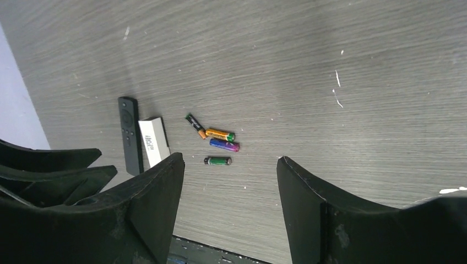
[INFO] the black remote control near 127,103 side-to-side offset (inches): left: 7
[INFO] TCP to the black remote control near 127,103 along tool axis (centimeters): 21
